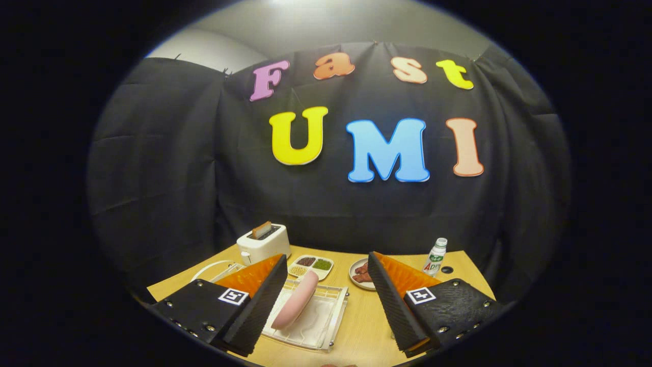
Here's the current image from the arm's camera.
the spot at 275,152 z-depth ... 75.4 centimeters
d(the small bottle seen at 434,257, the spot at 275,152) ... 81.1 centimeters
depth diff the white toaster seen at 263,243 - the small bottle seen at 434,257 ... 10.2 centimeters
